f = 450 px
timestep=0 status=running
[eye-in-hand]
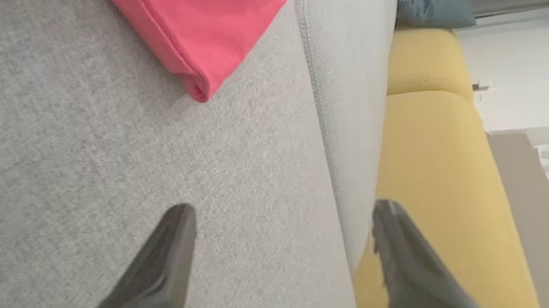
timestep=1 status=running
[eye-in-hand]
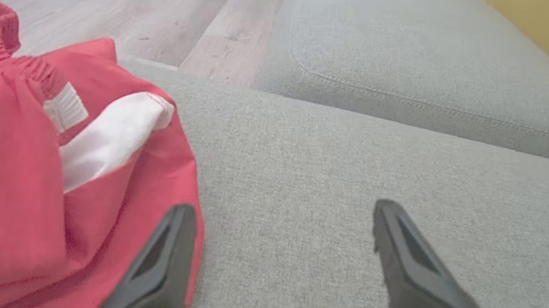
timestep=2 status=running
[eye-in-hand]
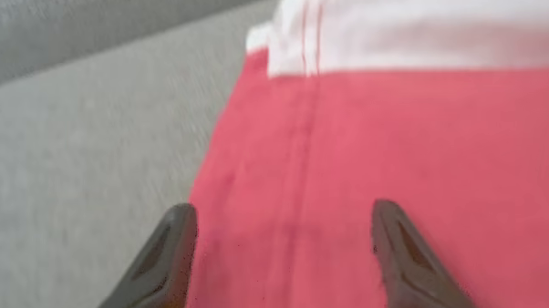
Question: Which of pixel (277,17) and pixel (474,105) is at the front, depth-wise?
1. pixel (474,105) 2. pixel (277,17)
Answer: 1.

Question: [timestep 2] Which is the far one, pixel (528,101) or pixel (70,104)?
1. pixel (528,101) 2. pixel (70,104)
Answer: 2.

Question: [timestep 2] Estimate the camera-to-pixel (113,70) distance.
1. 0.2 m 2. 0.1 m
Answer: 1.

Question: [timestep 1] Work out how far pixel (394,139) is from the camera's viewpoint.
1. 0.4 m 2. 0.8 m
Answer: 1.

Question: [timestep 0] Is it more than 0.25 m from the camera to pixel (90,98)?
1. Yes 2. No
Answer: 2.

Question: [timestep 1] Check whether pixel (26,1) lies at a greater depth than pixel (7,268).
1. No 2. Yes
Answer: 2.

